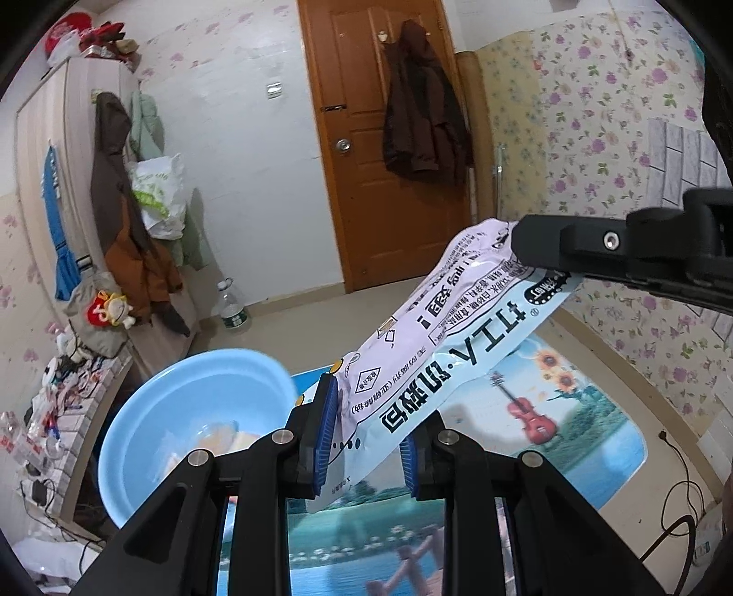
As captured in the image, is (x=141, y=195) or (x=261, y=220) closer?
(x=141, y=195)

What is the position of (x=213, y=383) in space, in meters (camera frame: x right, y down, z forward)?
(-0.193, 0.095, 0.311)

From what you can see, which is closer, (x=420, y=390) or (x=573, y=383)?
(x=420, y=390)

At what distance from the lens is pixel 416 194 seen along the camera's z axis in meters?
1.565

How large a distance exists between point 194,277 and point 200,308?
21.8 centimetres

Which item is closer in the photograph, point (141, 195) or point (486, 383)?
point (486, 383)

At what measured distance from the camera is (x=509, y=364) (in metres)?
0.360

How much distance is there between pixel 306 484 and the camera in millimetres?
62

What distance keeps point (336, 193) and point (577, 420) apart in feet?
4.921

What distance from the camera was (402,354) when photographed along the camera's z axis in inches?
3.89

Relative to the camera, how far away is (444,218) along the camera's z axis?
5.508 feet

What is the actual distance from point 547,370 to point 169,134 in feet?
6.004

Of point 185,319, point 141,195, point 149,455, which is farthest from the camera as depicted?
point 185,319

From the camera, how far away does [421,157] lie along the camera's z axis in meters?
1.269

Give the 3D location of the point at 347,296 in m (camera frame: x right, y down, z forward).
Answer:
(-0.116, -0.077, 1.747)

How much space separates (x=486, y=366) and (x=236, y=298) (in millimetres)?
1675

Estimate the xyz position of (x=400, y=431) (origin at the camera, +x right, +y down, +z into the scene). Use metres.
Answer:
(0.011, 0.040, 0.087)

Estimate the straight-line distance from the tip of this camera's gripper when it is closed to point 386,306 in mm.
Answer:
1470

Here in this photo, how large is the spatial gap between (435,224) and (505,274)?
1.730m

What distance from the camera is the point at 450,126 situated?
1207 mm

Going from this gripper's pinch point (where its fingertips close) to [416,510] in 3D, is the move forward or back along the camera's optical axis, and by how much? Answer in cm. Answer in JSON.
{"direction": "forward", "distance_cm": 8.4}

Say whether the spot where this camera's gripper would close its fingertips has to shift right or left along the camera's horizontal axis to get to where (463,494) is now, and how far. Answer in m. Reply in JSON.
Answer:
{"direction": "right", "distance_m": 0.023}

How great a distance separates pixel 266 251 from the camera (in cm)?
153.3

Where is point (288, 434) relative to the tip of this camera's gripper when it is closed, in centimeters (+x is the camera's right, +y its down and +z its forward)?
(-2.3, 0.3, -5.5)

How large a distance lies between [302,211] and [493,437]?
1477mm

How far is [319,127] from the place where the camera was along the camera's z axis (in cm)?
125.9

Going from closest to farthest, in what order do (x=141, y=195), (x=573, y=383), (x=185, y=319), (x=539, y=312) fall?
(x=539, y=312) < (x=573, y=383) < (x=141, y=195) < (x=185, y=319)
